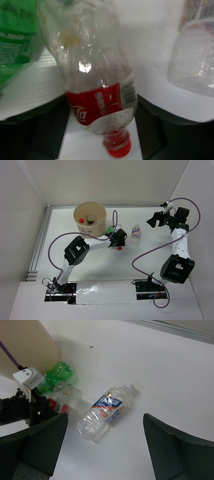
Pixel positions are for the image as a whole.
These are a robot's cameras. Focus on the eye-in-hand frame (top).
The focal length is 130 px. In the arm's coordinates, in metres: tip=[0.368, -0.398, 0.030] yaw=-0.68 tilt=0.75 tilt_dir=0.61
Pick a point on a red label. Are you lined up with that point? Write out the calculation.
Red label: pixel (96, 103)
Where the gripper would land if it went straight down: (101, 95)
Error right in the image ≈ -0.012 m
Error up in the image ≈ 0.004 m
Image right, in the arm's axes = (cos(yaw), sin(yaw)) = (cos(-0.68), sin(-0.68)) = (0.778, -0.629)
Image up, in the arm's axes = (-sin(yaw), cos(yaw)) = (0.629, 0.778)
Move = error right × image right + error up × image up = -0.012 × (0.778, -0.629) + 0.004 × (0.629, 0.778) = (-0.007, 0.011) m
Target = tip + move = (0.368, -0.398) + (-0.007, 0.011) = (0.361, -0.387) m
Length of the move = √((-0.007)² + 0.011²) = 0.013 m
Lined up (within 0.02 m)? 0.013 < 0.02, so yes
